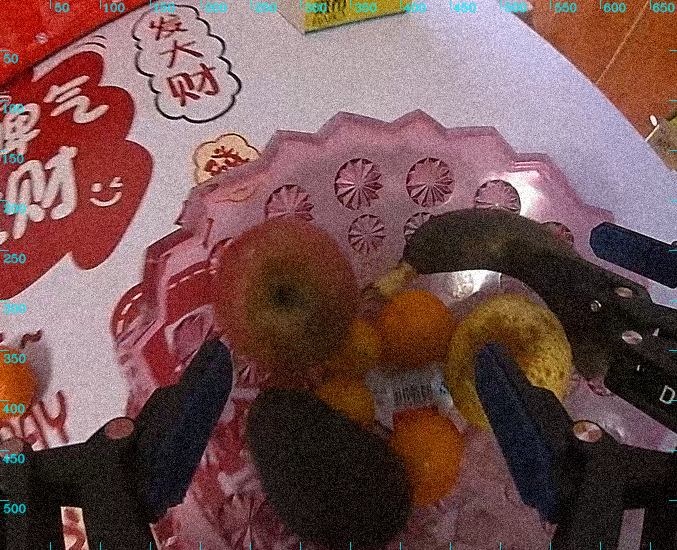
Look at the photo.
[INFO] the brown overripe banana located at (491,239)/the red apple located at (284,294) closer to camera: red apple
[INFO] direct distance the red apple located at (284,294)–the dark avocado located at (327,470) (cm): 6.9
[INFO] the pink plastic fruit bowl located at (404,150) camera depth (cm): 22.1
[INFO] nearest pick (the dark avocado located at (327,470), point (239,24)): dark avocado located at (327,470)
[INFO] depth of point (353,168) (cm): 21.9
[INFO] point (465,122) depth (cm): 31.4
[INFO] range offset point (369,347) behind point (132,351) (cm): 4.6
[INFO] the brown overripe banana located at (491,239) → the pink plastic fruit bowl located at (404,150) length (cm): 7.0
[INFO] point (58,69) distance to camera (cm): 30.8
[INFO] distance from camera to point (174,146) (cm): 27.7
